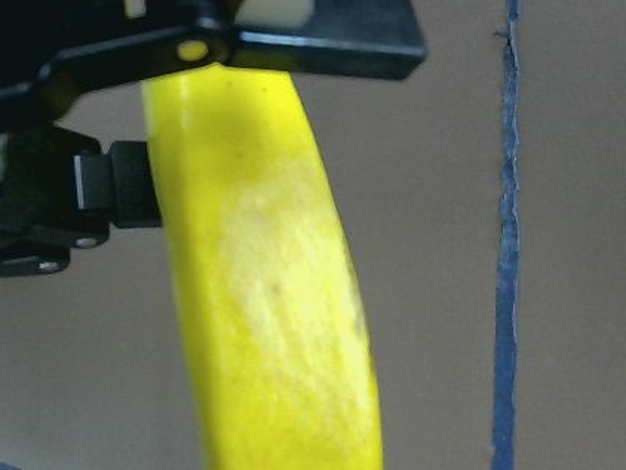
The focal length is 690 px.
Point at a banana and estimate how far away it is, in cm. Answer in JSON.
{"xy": [270, 315], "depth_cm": 11.8}
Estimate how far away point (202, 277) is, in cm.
11.9
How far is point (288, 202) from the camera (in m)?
0.126
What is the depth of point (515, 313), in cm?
32.4
